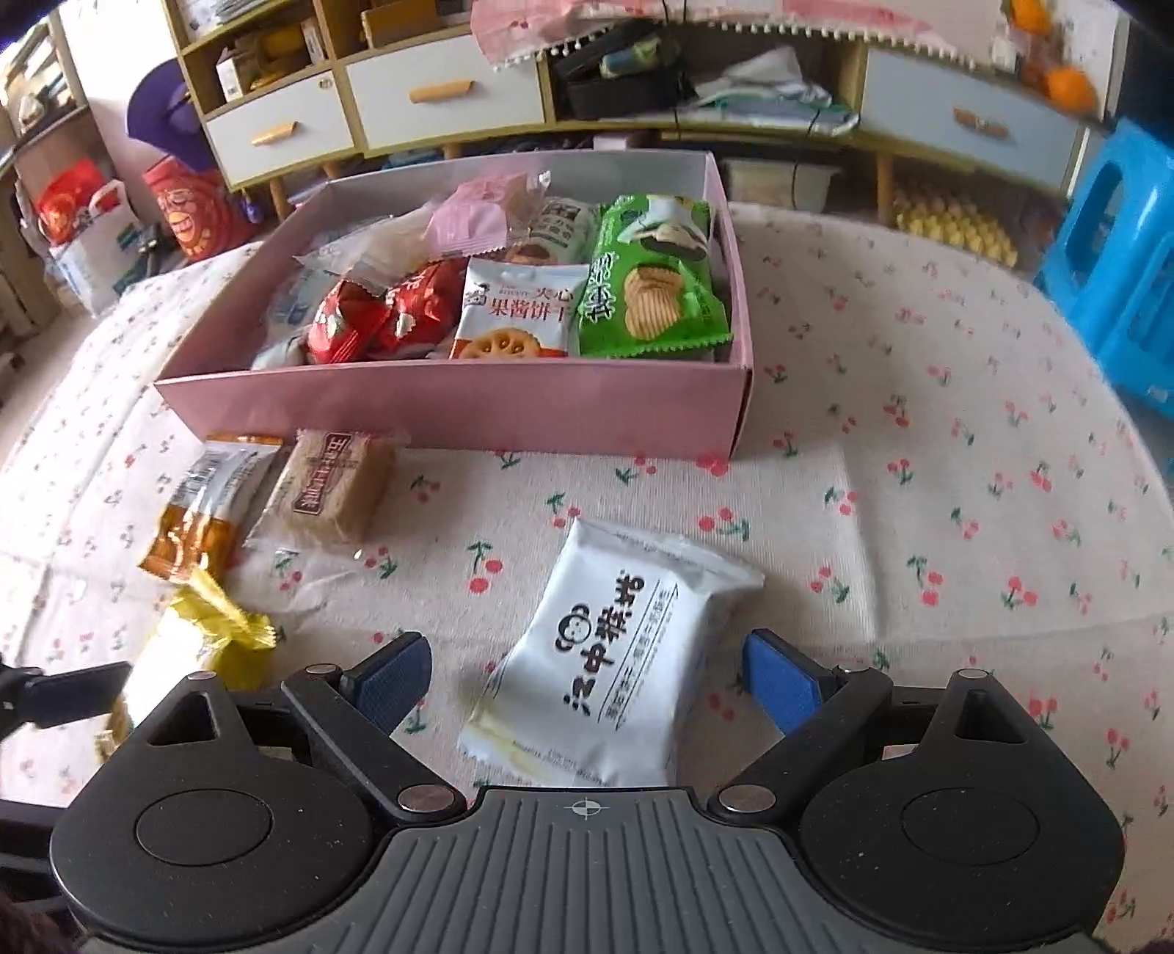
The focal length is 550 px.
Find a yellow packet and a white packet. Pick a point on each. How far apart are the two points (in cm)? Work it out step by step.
Yellow packet: at (202, 518), depth ≈ 18.3 cm
White packet: at (588, 700), depth ≈ 13.6 cm
Offset in the image plane ≈ 16.4 cm
Depth offset = 18.3 − 13.6 = 4.7 cm
Straight-line distance = √(offset in the image plane² + depth offset²) = √(16.4² + 4.7²) = 17.1 cm
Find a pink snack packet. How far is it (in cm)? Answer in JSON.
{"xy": [483, 216], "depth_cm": 22.2}
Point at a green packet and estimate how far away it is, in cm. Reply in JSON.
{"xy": [650, 296], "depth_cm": 19.2}
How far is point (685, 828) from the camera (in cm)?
5.2
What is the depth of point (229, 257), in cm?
35.3
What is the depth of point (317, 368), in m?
0.173
